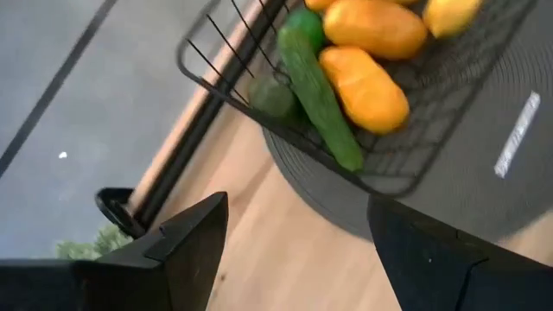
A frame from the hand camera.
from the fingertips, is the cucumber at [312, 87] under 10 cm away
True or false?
False.

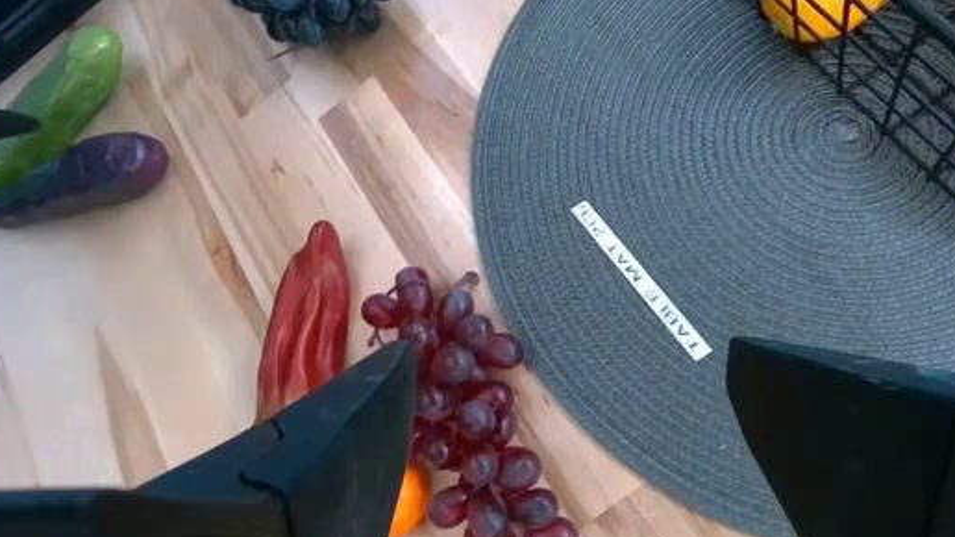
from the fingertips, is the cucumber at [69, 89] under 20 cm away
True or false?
False.

